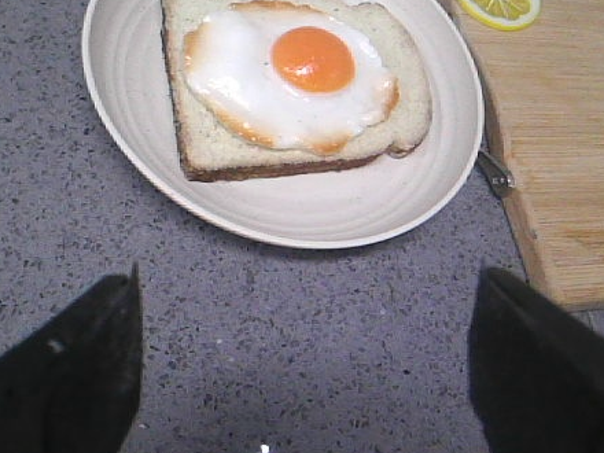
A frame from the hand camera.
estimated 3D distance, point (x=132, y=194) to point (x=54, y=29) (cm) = 9.6
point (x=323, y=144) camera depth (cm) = 30.7
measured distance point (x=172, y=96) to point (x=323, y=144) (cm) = 7.3
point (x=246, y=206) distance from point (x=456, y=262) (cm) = 10.4
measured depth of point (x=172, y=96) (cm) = 30.4
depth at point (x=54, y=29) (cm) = 31.8
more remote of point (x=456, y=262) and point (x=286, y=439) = point (x=456, y=262)
